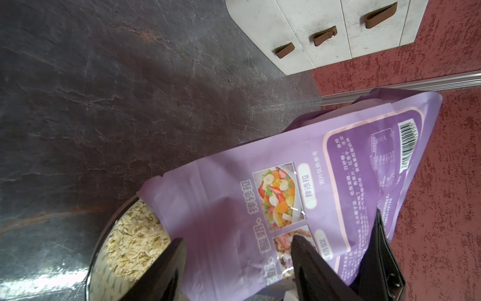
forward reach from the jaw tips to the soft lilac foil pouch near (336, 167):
4.3 centimeters
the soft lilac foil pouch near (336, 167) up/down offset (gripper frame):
up by 2.0 centimeters
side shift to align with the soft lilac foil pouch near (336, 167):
right by 7.2 centimeters
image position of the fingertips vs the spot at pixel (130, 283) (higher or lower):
higher
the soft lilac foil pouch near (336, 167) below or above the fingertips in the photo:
above
